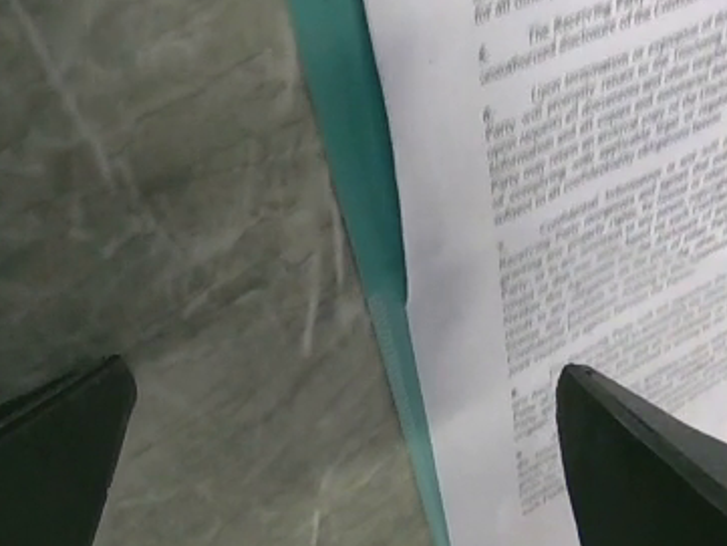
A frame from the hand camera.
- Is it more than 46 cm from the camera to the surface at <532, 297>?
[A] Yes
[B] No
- [B]
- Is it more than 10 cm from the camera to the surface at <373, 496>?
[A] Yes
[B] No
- [A]
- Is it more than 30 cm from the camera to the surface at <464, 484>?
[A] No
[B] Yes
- [A]
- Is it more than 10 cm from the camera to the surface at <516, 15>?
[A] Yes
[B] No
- [A]
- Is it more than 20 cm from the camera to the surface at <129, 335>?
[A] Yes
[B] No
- [B]
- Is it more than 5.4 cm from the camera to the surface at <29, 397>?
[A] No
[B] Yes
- [B]
